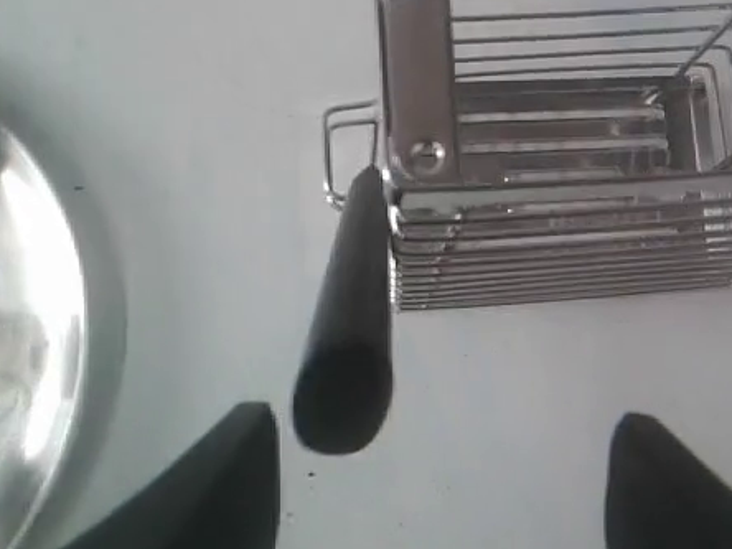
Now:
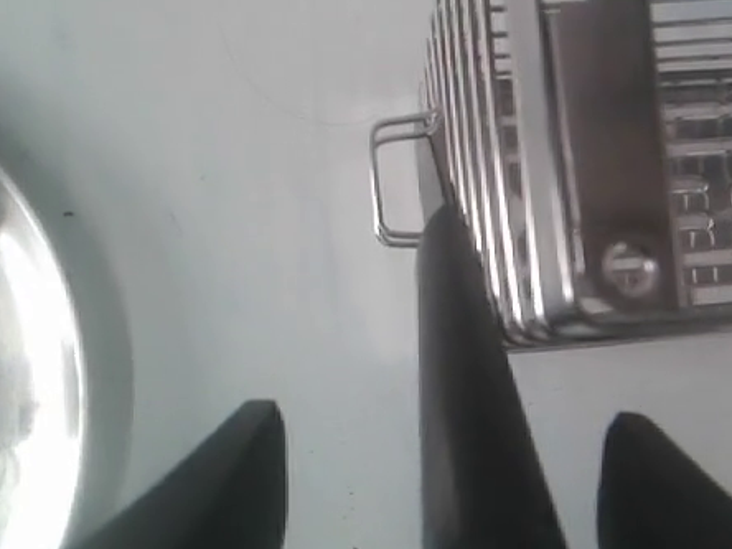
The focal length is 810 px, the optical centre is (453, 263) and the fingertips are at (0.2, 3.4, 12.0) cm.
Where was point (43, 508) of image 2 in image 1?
[46, 428]
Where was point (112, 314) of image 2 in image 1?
[112, 271]
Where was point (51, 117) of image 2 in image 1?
[66, 107]
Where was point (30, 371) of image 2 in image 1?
[41, 316]
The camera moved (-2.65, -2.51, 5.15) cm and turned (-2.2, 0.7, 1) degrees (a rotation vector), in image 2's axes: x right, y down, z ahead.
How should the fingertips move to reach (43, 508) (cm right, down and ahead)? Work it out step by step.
In image 1: (46, 428)
Lens distortion: small
Without the rotation = (46, 428) rotated by (2.2, -0.7, -1) degrees = (39, 404)
Disparity in y = 404 − 508 = -104 px
Pixels from centre = 404 − 263 = 141 px
Depth = (focal length × move down − pixels from centre × move ahead) / disparity = (810 × (-2.51) − 141 × 5.15) / (-104) = (-2033.1 − 726.15) / (-104) = -2759.25 / (-104) = 26.5 cm
Right of the camera ≈ -13.2 cm
Down from the camera ≈ 7.9 cm
Offset = (right, down, depth) − fingertips = (-13.2, 7.9, 26.5) − (0.2, 3.4, 12.0) = (-13.4, 4.5, 14.5) cm
Between the fingers? no
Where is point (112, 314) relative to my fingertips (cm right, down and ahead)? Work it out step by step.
In image 1: (112, 271)
Lens distortion: small
Without the rotation = (112, 271) rotated by (2.2, -0.7, -1) degrees = (100, 246)
Disparity in y = 246 − 314 = -68 px
Pixels from centre = 246 − 263 = -17 px
Depth = (focal length × move down − pixels from centre × move ahead) / disparity = (810 × (-2.51) − (-17) × 5.15) / (-68) = (-2033.1 − (-87.55)) / (-68) = -1945.55 / (-68) = 28.6 cm
Right of the camera = (x − centre x) × depth / focal length = (112 − 453) × 28.6 / 810 = -12.0 cm
Down from the camera = (y − centre y) × depth / focal length = (314 − 263) × 28.6 / 810 = 1.8 cm
Offset = (right, down, depth) − fingertips = (-12.0, 1.8, 28.6) − (0.2, 3.4, 12.0) = (-12.2, -1.6, 16.6) cm
Between the fingers? no
